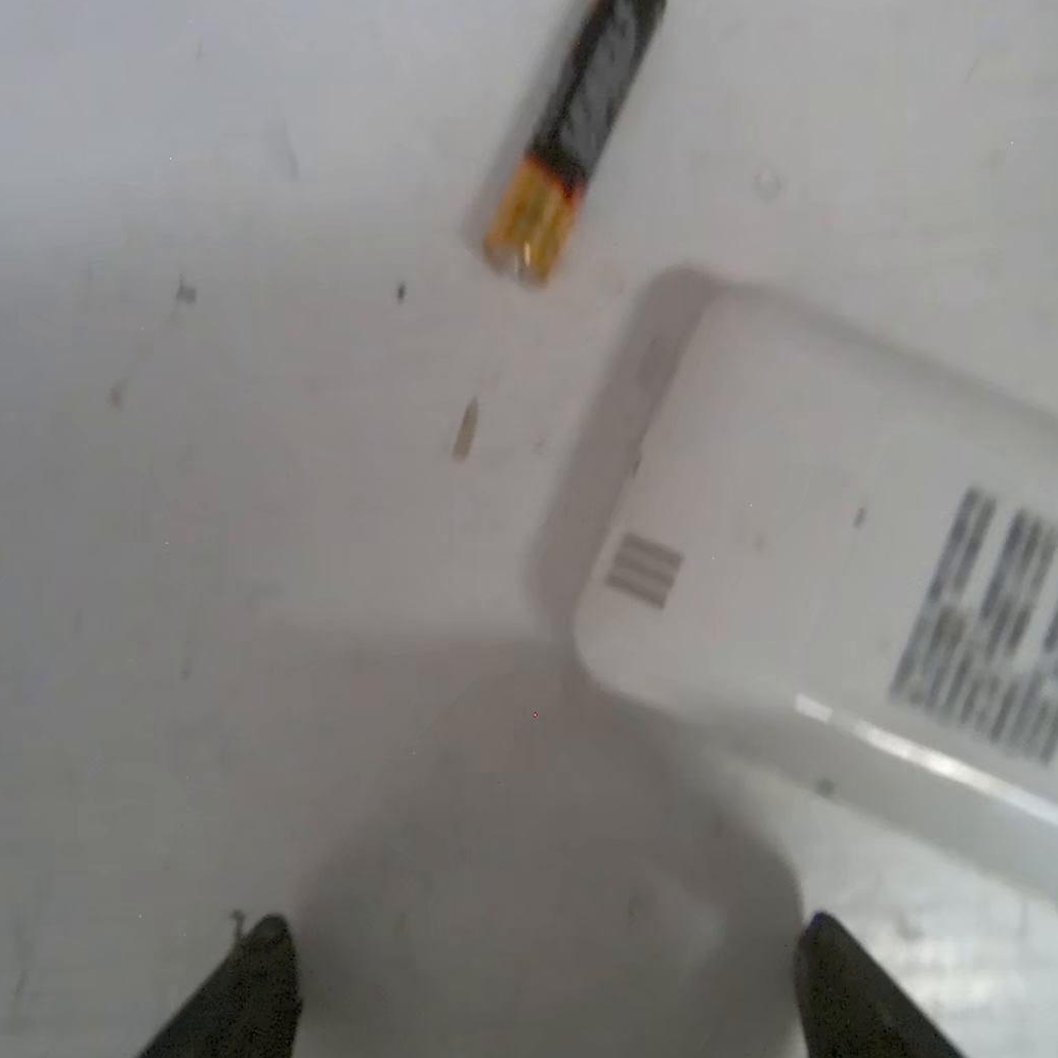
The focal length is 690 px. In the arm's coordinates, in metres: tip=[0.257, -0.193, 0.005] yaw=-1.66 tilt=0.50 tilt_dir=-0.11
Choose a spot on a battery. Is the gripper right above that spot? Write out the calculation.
Battery: at (563, 151)
Spot straight below the gripper: (536, 929)
Offset right in the image ≈ 0.004 m
Offset up in the image ≈ 0.103 m
Image right, in the arm's axes = (cos(yaw), sin(yaw)) = (cos(-1.66), sin(-1.66)) = (-0.089, -0.996)
Image up, in the arm's axes = (-sin(yaw), cos(yaw)) = (0.996, -0.089)
Move = offset right × image right + offset up × image up = 0.004 × (-0.089, -0.996) + 0.103 × (0.996, -0.089) = (0.102, -0.013) m
Goal = tip + move = (0.257, -0.193) + (0.102, -0.013) = (0.359, -0.206) m
Distance to move = √(0.102² + (-0.013)²) = 0.103 m
Lined up (within 0.02 m)? 0.103 ≥ 0.02, so no
